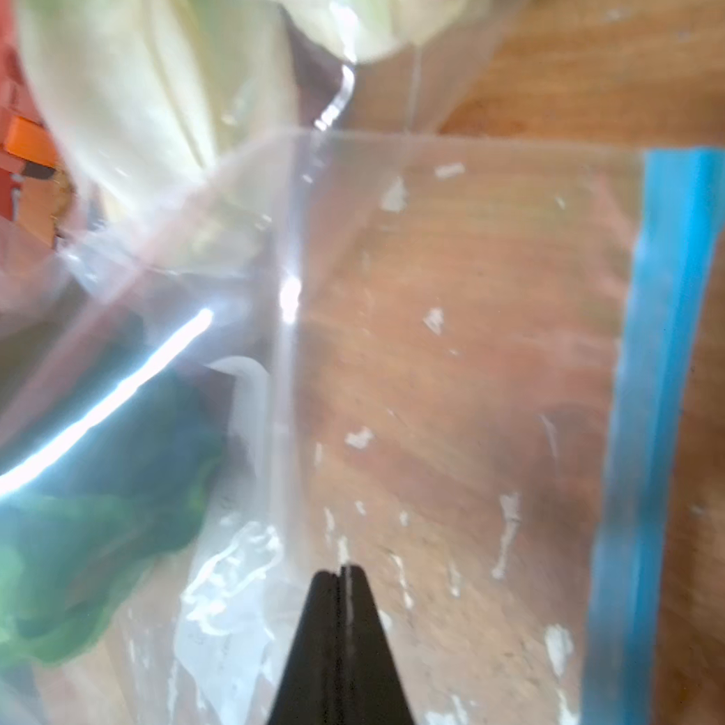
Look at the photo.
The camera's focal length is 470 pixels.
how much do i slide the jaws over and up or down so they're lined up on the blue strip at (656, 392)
right: 6.7 cm, up: 3.1 cm
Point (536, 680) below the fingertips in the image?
yes
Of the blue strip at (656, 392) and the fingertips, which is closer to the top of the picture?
the blue strip at (656, 392)
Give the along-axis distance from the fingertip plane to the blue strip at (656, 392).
2.2 cm
